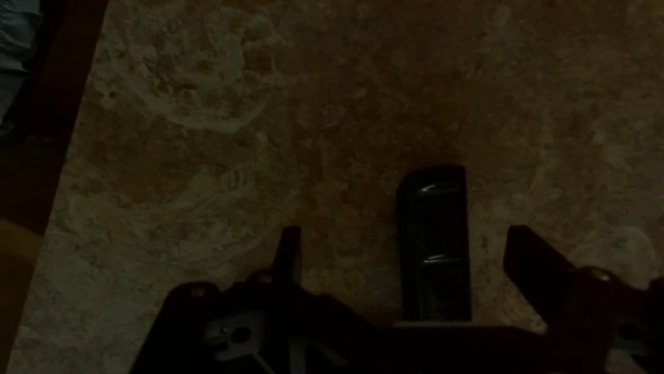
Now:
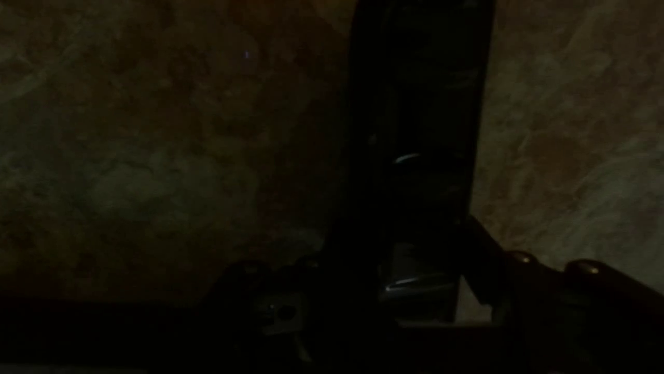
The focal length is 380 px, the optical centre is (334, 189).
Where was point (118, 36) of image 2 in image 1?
[292, 217]
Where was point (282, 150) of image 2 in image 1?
[375, 261]
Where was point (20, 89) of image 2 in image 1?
[249, 246]
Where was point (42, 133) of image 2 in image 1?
[258, 265]
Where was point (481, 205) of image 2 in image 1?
[500, 281]
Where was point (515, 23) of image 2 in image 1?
[495, 181]
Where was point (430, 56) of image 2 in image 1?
[444, 218]
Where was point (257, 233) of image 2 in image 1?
[366, 307]
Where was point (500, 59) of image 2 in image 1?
[491, 200]
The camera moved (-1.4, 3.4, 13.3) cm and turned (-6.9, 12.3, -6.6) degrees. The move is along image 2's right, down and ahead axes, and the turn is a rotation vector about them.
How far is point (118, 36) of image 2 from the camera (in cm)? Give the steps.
In image 1: (292, 217)
Lens distortion: small
Corrected for the turn = (292, 217) rotated by (6.9, -12.3, 6.6) degrees = (206, 161)
Shift in y = 161 − 36 = 125 px
Pixels from centre = 161 − 189 = -28 px
Depth = (focal length × move down − pixels from centre × move ahead) / shift = (380 × 3.4 − (-28) × 13.3) / 125 = (1292 − (-372.4)) / 125 = 1664.4 / 125 = 13.3 cm
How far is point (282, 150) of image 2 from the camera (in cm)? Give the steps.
In image 1: (375, 261)
Lens distortion: small
Corrected for the turn = (375, 261) rotated by (6.9, -12.3, 6.6) degrees = (287, 214)
Shift in y = 214 − 150 = 64 px
Pixels from centre = 214 − 189 = 25 px
Depth = (focal length × move down − pixels from centre × move ahead) / shift = (380 × 3.4 − 25 × 13.3) / 64 = (1292 − 332.5) / 64 = 959.5 / 64 = 15.0 cm
